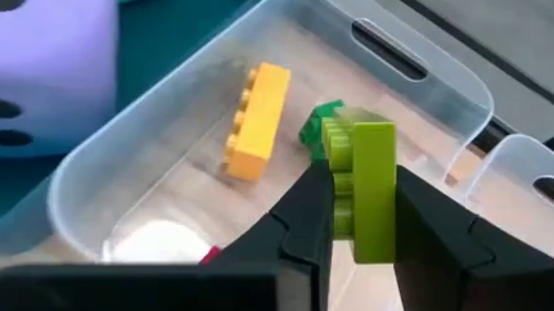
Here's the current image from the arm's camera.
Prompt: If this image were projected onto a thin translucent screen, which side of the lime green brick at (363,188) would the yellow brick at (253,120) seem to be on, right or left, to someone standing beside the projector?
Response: left

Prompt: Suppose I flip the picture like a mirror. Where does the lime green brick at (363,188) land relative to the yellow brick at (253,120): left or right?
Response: left

